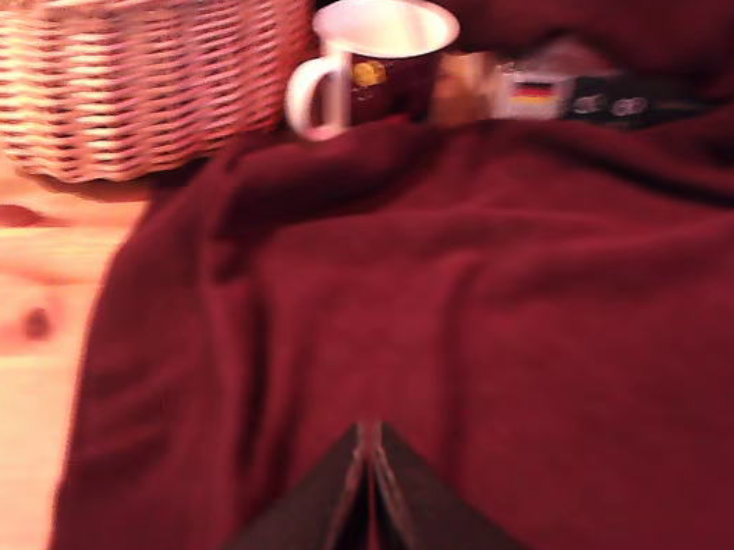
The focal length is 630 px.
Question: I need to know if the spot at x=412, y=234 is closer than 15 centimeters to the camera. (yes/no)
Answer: no

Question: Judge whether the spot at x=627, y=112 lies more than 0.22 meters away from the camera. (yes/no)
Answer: yes

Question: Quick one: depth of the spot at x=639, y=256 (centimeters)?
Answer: About 35.3 centimeters.

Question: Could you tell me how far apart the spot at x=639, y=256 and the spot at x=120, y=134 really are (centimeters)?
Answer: That's roughly 29.2 centimeters.

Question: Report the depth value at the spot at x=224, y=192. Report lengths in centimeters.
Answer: About 32.8 centimeters.

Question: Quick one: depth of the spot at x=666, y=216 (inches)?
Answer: That's 15.6 inches.

